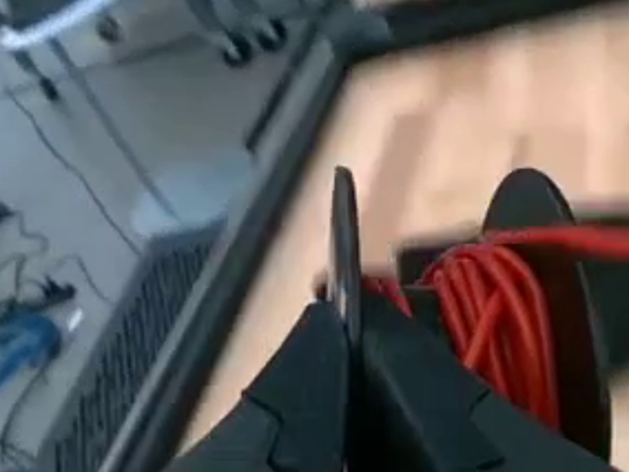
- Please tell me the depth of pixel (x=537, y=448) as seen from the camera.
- 2.5 inches
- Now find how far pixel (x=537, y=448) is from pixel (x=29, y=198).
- 105.4 inches
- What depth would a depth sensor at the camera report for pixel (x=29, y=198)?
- 99.4 inches
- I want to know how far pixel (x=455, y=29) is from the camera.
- 20.9 inches
